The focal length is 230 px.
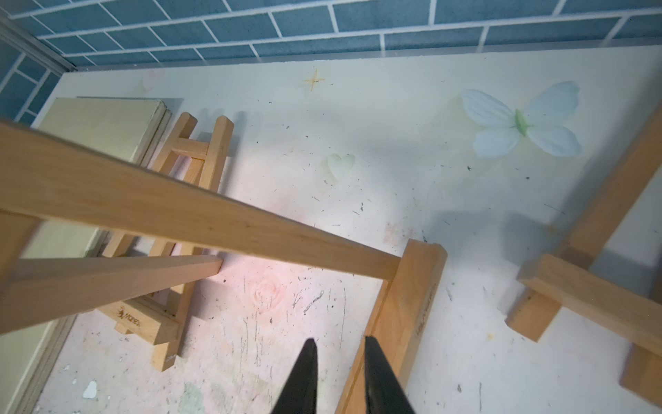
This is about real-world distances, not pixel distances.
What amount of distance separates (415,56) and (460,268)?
26.5 centimetres

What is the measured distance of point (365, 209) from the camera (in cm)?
25.5

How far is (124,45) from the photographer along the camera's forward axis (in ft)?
1.52

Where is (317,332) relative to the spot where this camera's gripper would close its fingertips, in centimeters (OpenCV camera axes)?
(-1.7, 5.7, 13.3)

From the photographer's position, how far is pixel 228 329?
253mm

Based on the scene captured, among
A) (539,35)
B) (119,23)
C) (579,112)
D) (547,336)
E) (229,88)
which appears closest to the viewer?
(547,336)

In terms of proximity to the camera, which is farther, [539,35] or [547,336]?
[539,35]

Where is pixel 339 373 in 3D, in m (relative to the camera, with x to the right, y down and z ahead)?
(0.004, 0.135, 0.212)

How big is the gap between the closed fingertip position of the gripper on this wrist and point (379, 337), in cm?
7.9

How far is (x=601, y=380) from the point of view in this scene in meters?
0.17

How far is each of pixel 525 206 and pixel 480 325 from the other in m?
0.11

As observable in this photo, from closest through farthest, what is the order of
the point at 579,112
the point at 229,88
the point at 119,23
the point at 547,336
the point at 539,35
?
1. the point at 547,336
2. the point at 579,112
3. the point at 539,35
4. the point at 229,88
5. the point at 119,23

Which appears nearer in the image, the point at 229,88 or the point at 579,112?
the point at 579,112

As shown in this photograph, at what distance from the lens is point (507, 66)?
26.0 centimetres

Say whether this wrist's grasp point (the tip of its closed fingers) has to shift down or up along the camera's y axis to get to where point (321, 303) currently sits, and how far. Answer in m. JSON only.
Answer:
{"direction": "down", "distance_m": 0.033}

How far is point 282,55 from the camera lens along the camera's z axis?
392 millimetres

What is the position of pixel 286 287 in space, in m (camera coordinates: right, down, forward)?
(-0.052, 0.073, 0.250)

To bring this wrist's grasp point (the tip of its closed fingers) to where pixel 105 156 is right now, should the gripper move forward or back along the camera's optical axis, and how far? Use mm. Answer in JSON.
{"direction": "back", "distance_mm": 32}

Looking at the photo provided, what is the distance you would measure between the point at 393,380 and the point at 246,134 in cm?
34.0

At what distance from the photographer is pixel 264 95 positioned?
1.148ft

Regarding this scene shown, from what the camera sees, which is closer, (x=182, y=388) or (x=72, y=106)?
(x=182, y=388)

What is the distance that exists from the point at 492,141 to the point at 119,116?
0.56 m

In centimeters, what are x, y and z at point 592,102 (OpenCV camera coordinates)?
(25.4, -10.3, 22.8)

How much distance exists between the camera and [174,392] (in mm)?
249

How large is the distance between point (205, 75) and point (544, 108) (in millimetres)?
485

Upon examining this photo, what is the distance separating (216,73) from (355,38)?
0.788 ft

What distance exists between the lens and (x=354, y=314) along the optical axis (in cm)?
22.4
